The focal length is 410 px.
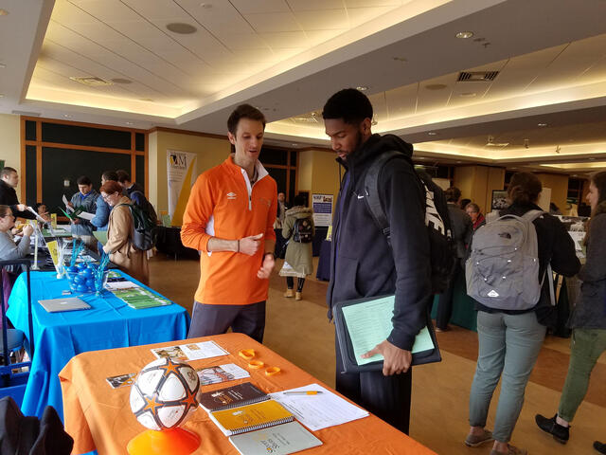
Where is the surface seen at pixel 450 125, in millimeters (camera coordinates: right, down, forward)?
(2750, -1901, 7590)

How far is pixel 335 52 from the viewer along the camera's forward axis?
438 cm

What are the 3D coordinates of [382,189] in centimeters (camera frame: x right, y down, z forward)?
(23, -11, 118)

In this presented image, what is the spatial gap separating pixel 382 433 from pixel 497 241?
139 centimetres

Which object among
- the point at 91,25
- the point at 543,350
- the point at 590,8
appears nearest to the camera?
the point at 590,8

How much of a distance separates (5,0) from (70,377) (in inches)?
133

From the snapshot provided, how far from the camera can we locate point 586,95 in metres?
5.91

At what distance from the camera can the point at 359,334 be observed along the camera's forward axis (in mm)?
1172

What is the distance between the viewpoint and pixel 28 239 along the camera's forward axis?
124 inches

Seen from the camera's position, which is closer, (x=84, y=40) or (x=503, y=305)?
(x=503, y=305)

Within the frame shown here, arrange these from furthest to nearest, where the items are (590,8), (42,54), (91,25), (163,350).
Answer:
(42,54) → (91,25) → (590,8) → (163,350)

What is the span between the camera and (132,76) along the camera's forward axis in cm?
641

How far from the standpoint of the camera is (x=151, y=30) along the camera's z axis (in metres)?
4.57

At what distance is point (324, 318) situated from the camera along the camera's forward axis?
4.64m

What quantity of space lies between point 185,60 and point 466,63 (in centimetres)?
363

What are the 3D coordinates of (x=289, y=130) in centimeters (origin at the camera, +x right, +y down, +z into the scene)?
(-34, -240, 1004)

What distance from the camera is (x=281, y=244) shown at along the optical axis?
904 centimetres

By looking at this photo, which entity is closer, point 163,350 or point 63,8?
point 163,350

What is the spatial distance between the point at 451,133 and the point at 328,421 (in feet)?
26.7

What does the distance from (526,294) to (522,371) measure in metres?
0.41

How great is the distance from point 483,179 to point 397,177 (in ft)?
46.5

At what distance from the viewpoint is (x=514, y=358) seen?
2021mm

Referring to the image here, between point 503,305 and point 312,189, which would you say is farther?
point 312,189
